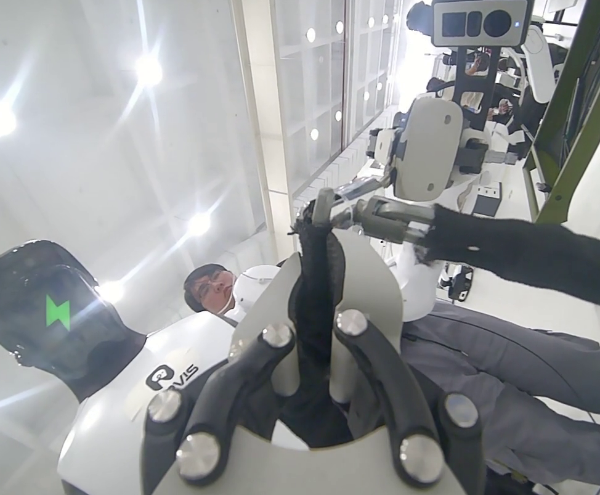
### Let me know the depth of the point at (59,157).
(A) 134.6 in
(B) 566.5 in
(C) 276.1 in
(A)

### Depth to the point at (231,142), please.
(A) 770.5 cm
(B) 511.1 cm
(B)

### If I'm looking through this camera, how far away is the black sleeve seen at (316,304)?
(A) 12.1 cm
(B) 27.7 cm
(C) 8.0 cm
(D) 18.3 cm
(A)

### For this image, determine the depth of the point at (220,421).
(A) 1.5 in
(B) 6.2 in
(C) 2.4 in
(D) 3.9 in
(C)

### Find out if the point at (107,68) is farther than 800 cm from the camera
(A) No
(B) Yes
(A)

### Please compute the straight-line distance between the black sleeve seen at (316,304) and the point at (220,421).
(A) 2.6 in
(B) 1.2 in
(A)

